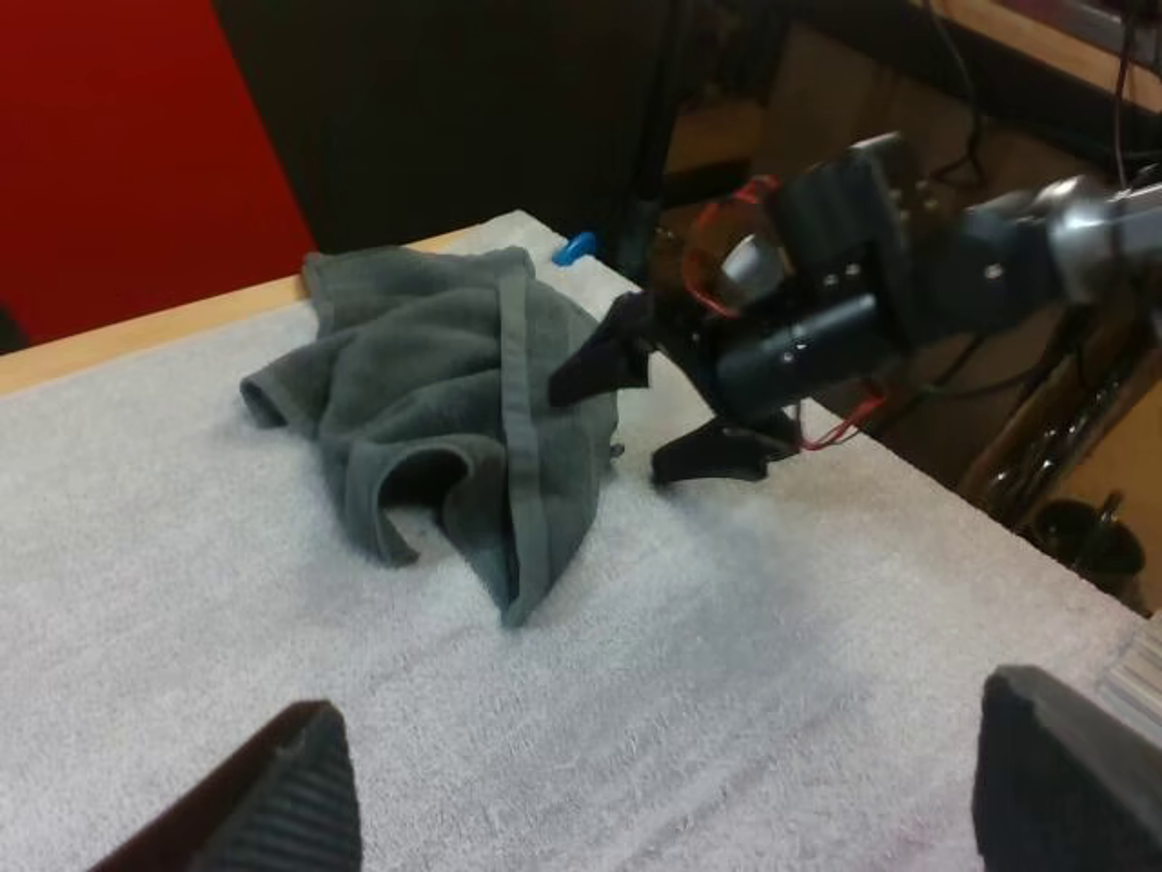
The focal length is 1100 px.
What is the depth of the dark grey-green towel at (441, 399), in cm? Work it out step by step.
Actual span: about 18.9 cm
Edge pixels: (319, 334), (598, 482)
Span in pixels = sqrt((598 - 319)^2 + (482 - 334)^2) = 316 px
Distance from the camera = focal length * actual span / span in pixels = 1100 * 18.9 / 316 = 65.8 cm
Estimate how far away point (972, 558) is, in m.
0.650
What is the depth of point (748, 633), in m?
0.571
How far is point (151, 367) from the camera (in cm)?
64.0
